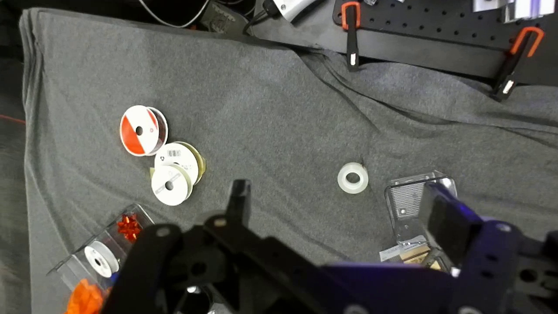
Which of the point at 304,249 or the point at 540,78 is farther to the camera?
the point at 304,249

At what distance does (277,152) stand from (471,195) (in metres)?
0.348

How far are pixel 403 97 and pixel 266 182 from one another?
297 mm

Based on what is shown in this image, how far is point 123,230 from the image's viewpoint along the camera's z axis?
752 millimetres

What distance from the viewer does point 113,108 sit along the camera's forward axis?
700mm

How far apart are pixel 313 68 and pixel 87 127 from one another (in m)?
0.527

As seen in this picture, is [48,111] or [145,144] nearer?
[145,144]

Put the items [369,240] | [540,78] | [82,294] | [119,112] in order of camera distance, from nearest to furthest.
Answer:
[540,78] < [369,240] < [119,112] < [82,294]

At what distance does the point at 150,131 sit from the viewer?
657 mm

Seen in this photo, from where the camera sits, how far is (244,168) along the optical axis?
25.53 inches

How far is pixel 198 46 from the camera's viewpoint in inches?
24.28

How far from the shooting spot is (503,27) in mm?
475

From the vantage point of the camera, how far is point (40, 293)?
2.958 feet

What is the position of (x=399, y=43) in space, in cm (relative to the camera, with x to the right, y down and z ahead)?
(19.8, -18.8, 52.5)

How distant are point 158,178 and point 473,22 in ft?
2.061

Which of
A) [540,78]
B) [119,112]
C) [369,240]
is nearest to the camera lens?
[540,78]

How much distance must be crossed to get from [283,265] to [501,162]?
1.864 feet

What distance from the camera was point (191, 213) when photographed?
27.88 inches

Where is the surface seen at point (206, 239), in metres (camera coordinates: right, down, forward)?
(-0.025, 0.028, 0.111)

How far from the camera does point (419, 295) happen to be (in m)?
0.085

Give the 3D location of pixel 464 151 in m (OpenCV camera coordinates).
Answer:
(0.307, -0.011, 0.532)

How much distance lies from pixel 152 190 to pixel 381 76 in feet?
1.755
